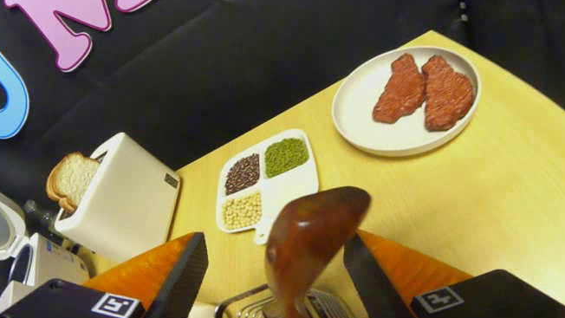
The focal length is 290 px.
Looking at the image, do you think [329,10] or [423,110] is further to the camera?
[329,10]

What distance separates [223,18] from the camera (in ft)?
1.45

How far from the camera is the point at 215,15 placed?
1.421 feet

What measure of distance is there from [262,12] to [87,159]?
0.43m

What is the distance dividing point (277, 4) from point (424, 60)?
29.5cm

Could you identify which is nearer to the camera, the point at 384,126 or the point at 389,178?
the point at 389,178

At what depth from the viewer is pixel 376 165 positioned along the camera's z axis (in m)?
0.30

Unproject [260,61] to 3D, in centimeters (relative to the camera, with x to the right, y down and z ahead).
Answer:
(-4.3, -21.6, 51.5)

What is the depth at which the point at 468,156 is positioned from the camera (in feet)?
0.77

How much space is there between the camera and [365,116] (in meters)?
0.35

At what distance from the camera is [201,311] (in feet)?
0.89

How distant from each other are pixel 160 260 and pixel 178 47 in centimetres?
47.6

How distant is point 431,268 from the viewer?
0.10m

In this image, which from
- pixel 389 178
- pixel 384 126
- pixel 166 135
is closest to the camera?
pixel 389 178

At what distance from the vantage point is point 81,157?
35.4cm

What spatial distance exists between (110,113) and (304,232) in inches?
23.06

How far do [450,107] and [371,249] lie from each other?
228mm

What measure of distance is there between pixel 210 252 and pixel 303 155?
0.19m

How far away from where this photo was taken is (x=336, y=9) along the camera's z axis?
0.47 m

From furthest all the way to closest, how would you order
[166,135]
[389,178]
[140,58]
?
[166,135] → [140,58] → [389,178]

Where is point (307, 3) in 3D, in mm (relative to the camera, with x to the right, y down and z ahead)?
(51, -333, 449)

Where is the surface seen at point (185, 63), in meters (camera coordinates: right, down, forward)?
(-0.189, -0.206, 0.486)
